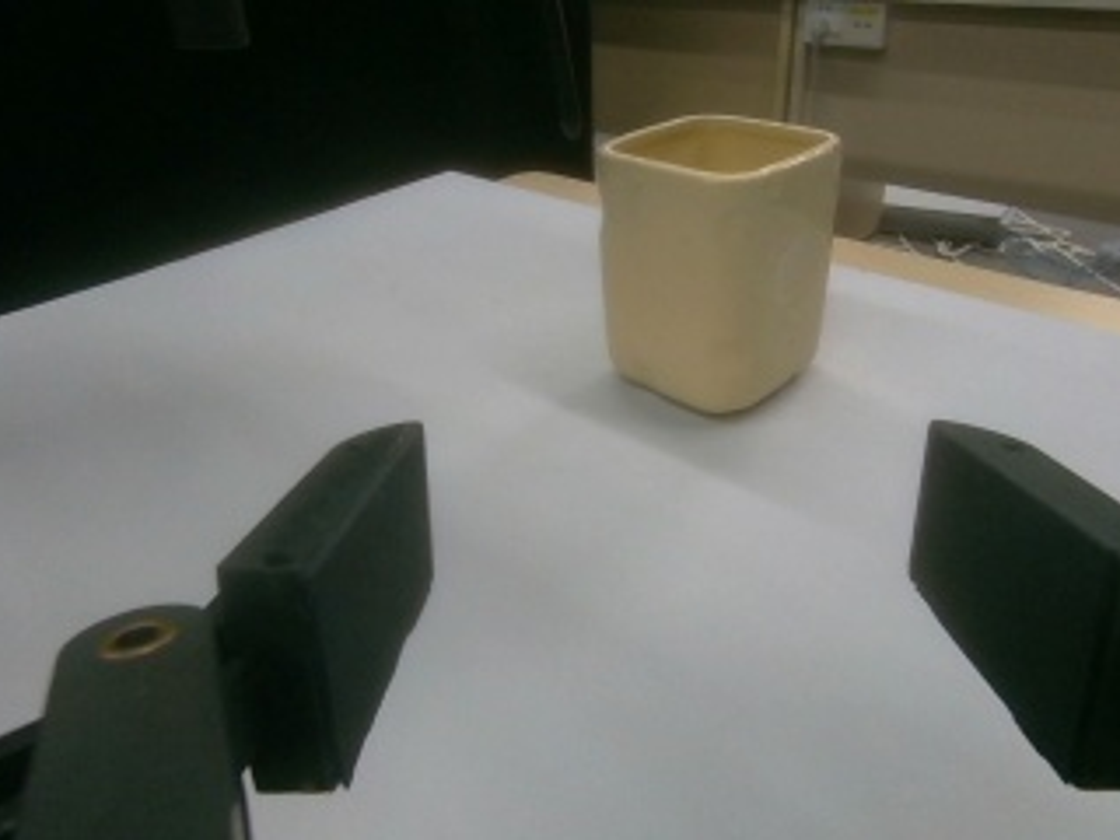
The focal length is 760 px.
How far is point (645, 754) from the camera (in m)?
0.208
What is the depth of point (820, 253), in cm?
32.7
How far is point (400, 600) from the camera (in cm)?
8.8
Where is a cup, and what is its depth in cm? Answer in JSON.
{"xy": [719, 260], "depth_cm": 29.4}
